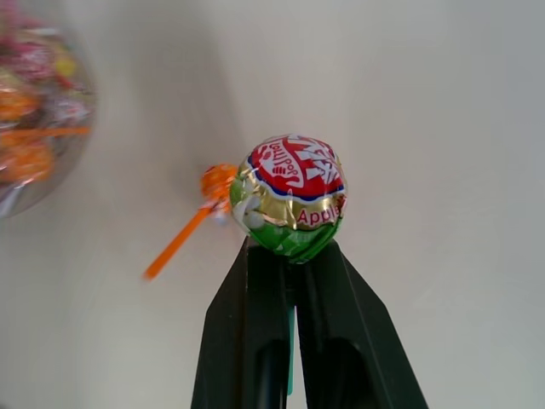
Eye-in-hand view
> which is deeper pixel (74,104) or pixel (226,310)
Pixel (74,104) is further away.
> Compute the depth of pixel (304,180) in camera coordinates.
It's 71 mm away.
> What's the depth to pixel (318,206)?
69 mm, roughly.
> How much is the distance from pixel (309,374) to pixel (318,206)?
It comes to 34 mm.
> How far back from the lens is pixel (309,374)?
About 67 mm from the camera.
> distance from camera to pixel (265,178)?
I'd say 73 mm.
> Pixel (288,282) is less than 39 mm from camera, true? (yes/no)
No.
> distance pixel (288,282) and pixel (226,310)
I'd say 17 mm.
